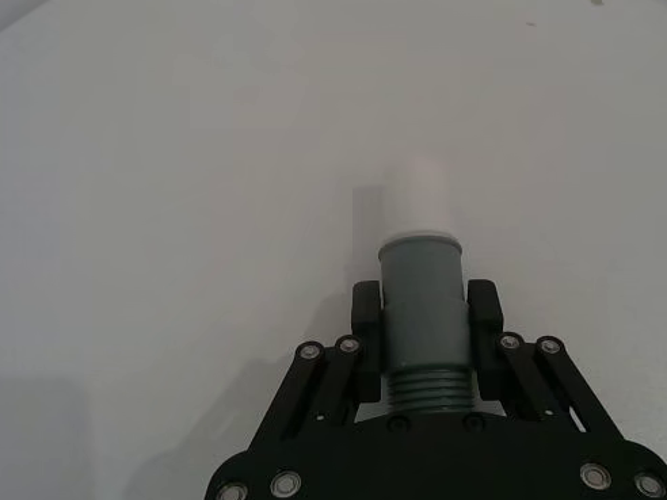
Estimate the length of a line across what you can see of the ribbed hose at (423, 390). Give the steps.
Actual size ≈ 2.2 cm
Edges: (389, 390), (471, 390)
Apparent size = 471 − 389 = 82 px
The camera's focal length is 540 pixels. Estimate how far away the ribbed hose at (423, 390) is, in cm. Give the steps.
Distance from the camera = focal length × actual size ÷ apparent size = 540 × 2.2 ÷ 82 = 14.5 cm
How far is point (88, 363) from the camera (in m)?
0.178
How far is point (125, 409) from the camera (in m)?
0.170
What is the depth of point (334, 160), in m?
0.211
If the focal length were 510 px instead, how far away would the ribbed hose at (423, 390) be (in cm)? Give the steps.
Distance from the camera = focal length × actual size ÷ apparent size = 510 × 2.2 ÷ 82 = 13.7 cm
